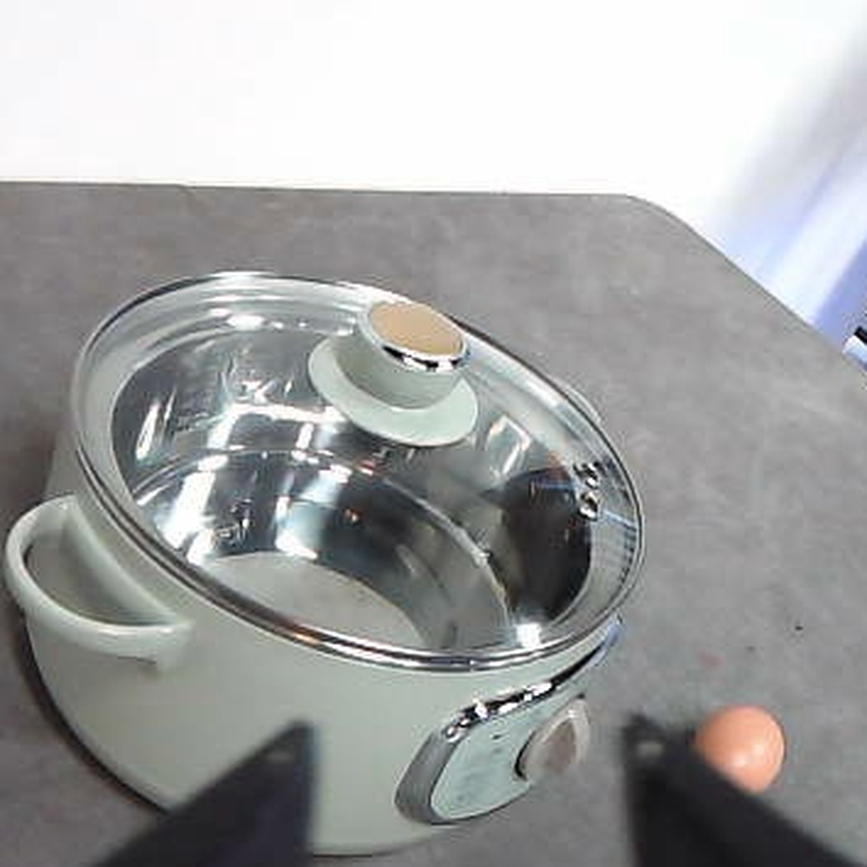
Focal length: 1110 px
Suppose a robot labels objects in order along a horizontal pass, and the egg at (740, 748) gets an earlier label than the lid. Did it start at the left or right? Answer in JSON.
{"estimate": "right"}

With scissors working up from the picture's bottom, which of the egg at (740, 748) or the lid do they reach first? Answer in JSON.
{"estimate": "the egg"}

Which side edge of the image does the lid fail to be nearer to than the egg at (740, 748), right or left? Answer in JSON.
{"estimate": "right"}

